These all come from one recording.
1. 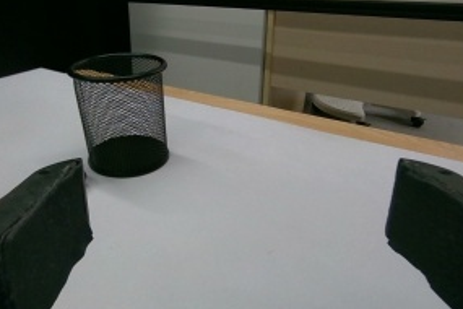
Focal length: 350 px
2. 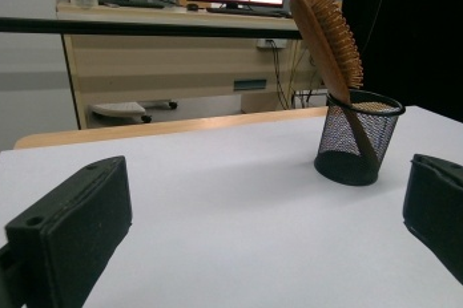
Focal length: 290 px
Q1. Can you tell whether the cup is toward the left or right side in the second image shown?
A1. right

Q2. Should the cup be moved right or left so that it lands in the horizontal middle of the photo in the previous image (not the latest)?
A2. right

